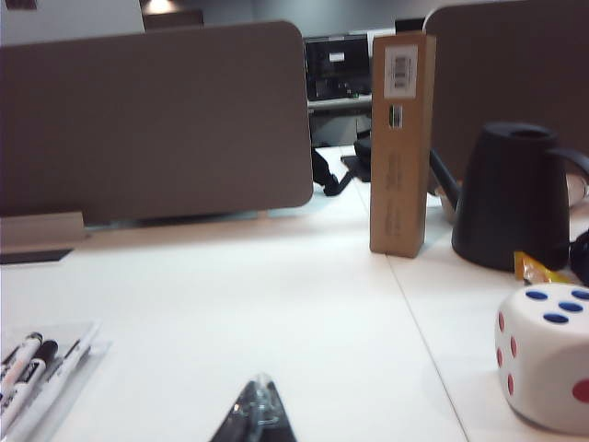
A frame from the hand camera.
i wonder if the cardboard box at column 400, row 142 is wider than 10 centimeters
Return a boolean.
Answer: False
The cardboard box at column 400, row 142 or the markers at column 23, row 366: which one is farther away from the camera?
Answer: cardboard box
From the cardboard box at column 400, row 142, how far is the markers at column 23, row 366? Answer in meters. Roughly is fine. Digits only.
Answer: 0.48
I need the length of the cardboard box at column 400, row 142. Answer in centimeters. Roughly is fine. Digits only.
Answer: 29
